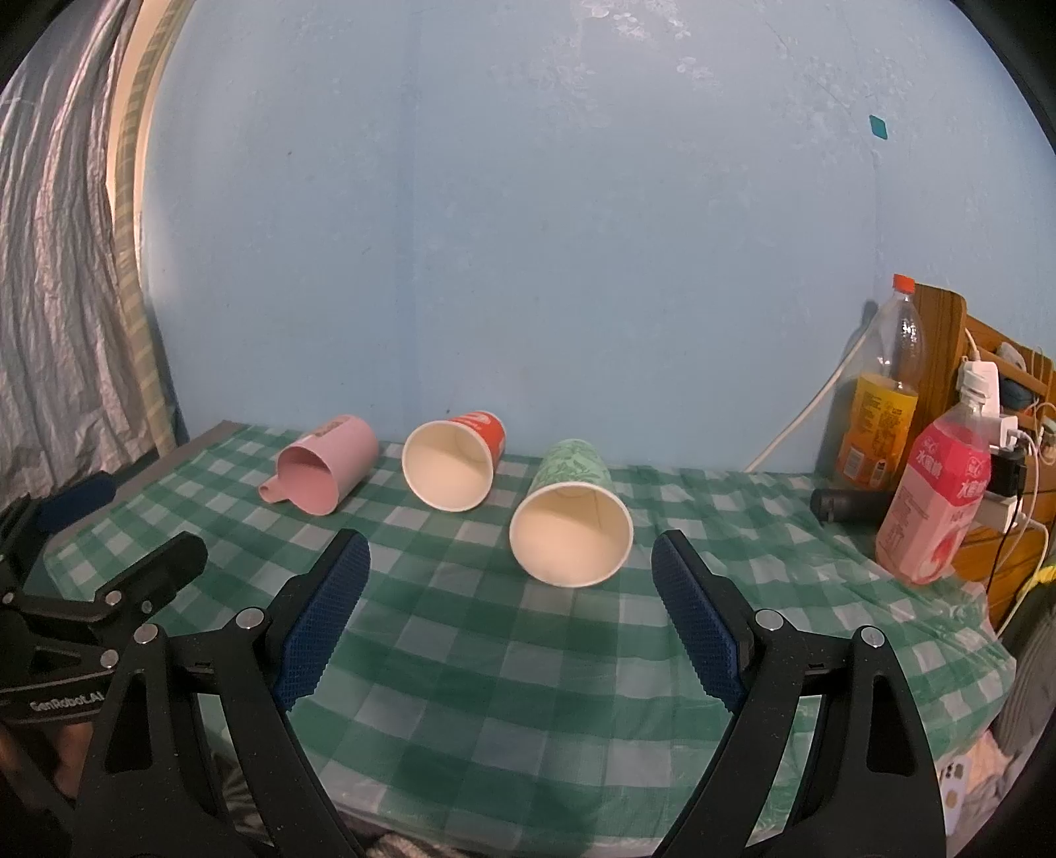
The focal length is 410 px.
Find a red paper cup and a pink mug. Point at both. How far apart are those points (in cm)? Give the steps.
Red paper cup: at (449, 457), depth ≈ 39.2 cm
Pink mug: at (338, 466), depth ≈ 34.2 cm
Gap in the image plane ≈ 9.5 cm
Depth gap = 39.2 - 34.2 = 5.0 cm
Straight-line distance = √(gap in the image plane² + depth gap²) = √(9.5² + 5.0²) = 10.7 cm
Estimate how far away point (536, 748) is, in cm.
16.5
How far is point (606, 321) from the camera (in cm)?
40.7
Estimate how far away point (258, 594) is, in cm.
25.0
